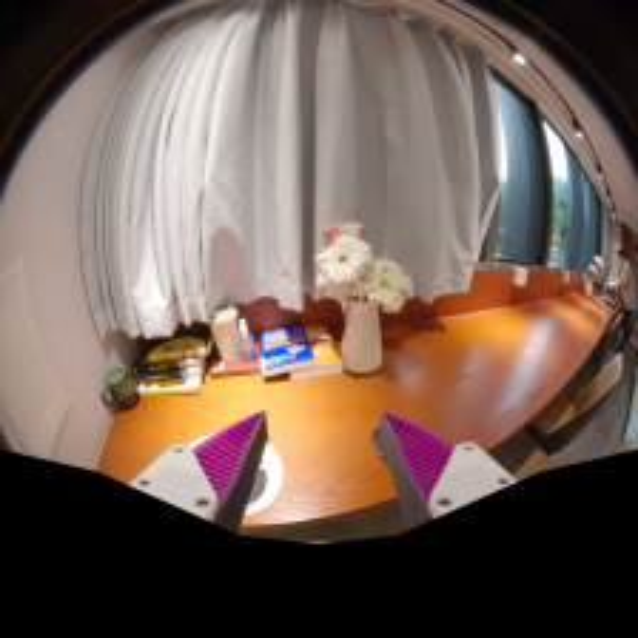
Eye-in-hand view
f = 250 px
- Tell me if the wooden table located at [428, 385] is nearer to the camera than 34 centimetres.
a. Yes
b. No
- b
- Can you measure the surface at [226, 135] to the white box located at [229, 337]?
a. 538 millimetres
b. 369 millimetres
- a
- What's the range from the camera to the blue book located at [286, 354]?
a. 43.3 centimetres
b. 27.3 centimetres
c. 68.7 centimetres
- c
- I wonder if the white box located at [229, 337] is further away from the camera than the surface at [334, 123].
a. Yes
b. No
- a
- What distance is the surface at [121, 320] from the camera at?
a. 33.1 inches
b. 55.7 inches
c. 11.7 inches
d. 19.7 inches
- d
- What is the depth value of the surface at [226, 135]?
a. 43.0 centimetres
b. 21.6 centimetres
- a
